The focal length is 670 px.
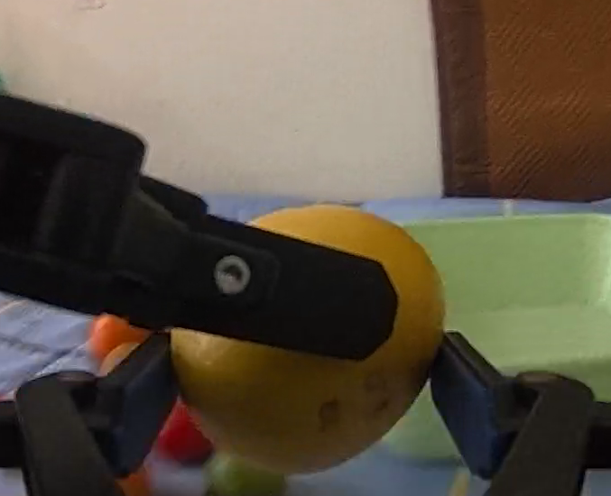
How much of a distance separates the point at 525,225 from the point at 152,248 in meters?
0.324

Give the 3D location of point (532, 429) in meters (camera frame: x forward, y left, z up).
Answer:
(0.082, -0.029, -0.024)

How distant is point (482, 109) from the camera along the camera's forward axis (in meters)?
0.472

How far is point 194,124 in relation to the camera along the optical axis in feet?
1.925

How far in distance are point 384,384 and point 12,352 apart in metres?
0.309

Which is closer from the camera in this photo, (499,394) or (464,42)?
(499,394)

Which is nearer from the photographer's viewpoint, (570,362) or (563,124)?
(570,362)

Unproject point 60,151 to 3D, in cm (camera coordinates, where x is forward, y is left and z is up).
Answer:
(6.9, 2.6, 1.0)

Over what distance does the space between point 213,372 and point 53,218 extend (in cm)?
5.8

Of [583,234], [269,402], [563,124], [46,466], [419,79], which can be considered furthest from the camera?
[419,79]

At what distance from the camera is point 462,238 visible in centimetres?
37.8

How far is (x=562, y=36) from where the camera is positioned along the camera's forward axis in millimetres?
430

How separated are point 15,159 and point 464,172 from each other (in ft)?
1.504

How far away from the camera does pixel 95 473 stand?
7.1 centimetres

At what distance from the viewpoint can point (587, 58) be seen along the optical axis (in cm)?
42.9

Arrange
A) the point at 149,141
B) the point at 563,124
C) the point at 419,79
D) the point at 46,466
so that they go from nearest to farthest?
the point at 46,466
the point at 563,124
the point at 419,79
the point at 149,141

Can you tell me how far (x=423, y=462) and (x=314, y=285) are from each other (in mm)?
166

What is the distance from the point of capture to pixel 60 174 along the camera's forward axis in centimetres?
6.9

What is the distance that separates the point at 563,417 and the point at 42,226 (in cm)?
7.0

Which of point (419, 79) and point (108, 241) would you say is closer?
point (108, 241)

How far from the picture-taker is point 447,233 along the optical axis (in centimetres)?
37.9

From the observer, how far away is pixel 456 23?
1.488ft

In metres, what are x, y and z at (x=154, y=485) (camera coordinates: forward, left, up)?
(0.252, 0.059, -0.095)
